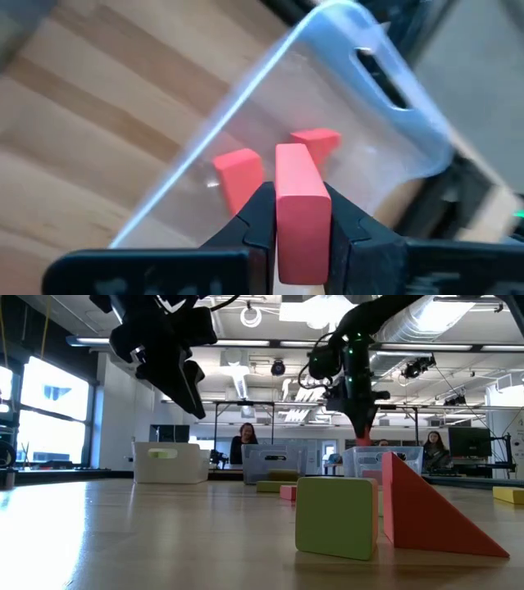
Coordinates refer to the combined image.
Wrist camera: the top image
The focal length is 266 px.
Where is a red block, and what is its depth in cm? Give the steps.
Pixel: (302, 204)
Opposite edges: (276, 214), (331, 213)
Apparent size = sqrt((331 - 276)^2 + (214 - 213)^2) = 55 px
Real size: about 1.6 cm
Depth = focal length * real size / apparent size = 266 * 1.6 / 55 = 7.7 cm
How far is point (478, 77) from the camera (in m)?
0.318
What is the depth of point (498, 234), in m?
0.357
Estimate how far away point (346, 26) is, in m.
0.163
